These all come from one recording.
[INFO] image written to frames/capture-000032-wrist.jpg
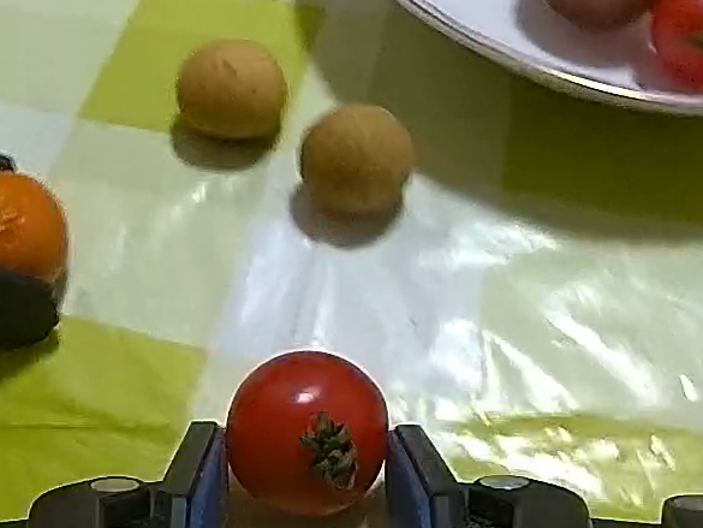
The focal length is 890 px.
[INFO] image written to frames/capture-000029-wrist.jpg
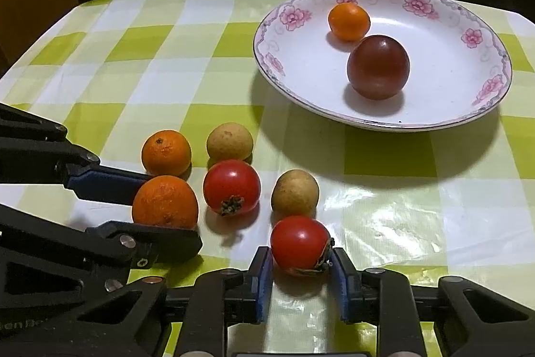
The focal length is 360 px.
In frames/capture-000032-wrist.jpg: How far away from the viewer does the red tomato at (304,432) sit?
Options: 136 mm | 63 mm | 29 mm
136 mm
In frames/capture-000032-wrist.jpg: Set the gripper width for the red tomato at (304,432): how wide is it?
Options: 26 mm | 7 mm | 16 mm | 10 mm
26 mm
